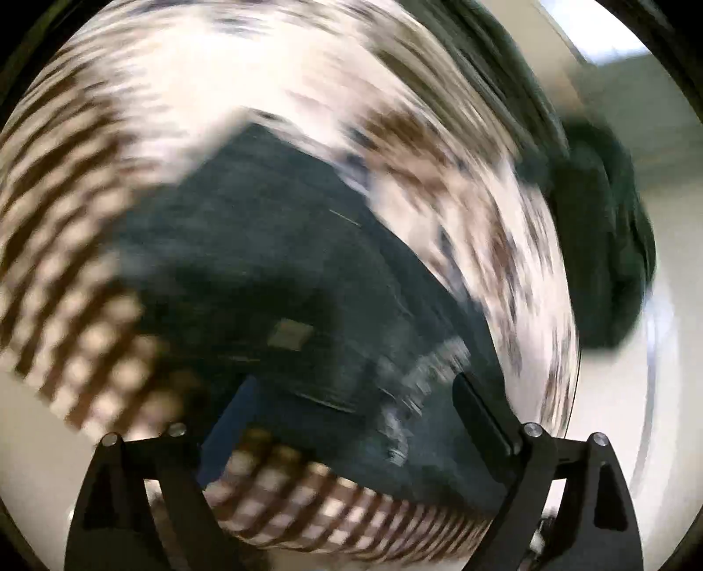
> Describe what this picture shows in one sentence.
A blurry wide-angle view shows a dark piece of clothing or cloth lying on a patterned surface with brown-and-white checks, with black gripper jaws at the bottom edge.
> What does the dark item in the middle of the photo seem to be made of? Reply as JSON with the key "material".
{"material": "fabric"}
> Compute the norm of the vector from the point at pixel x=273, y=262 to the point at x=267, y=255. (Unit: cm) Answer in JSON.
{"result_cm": 0.6}
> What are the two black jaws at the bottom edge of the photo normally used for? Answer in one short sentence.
They are normally used for gripping and picking up objects.
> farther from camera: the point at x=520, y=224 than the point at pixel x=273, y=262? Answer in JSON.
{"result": true}
